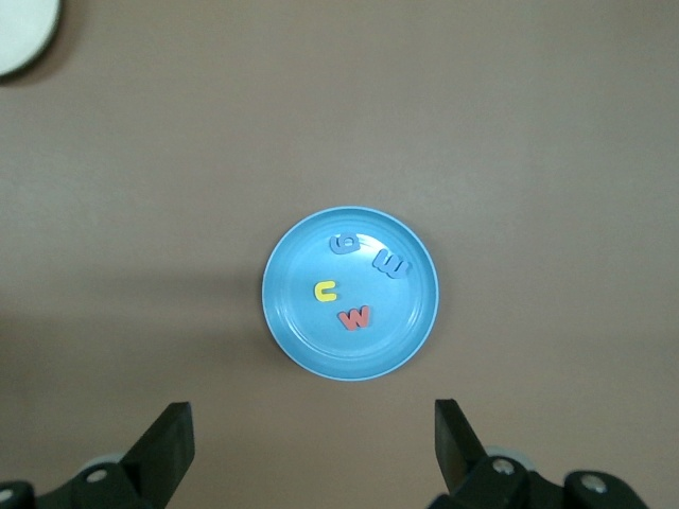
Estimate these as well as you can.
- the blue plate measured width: 19.7 cm
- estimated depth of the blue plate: 47.9 cm
